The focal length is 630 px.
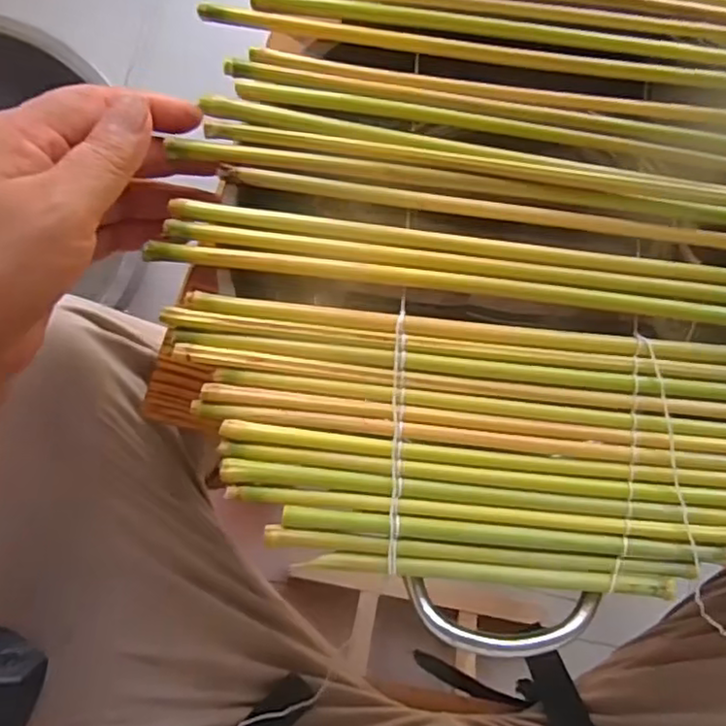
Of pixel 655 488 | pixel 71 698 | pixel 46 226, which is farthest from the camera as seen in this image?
pixel 71 698

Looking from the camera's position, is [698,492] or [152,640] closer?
[698,492]

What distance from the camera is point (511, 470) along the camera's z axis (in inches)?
10.71

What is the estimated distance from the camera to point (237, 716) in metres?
0.350

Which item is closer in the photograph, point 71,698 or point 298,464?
point 298,464

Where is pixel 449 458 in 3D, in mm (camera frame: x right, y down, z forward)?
(39, 41, 272)

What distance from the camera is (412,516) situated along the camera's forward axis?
265mm

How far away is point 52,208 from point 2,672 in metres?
0.161

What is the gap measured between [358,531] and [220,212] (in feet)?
0.489

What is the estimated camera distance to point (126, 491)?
32.6 centimetres

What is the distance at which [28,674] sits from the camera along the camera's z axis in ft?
0.800

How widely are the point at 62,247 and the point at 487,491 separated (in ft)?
0.622

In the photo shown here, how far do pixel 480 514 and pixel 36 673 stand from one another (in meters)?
0.174

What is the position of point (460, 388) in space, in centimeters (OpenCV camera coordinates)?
(4.4, 1.1, 27.5)

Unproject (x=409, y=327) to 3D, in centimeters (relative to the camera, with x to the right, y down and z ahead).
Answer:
(2.1, -1.6, 27.2)

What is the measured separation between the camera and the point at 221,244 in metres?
0.288

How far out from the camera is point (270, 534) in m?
0.263

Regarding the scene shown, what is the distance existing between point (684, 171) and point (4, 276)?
0.305 metres

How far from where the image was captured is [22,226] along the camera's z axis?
0.743 ft

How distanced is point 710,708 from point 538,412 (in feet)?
0.720

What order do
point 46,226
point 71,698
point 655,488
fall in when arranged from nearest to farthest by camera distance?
point 46,226
point 655,488
point 71,698

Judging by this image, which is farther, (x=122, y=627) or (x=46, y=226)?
(x=122, y=627)

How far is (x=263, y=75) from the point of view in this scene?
0.288 metres
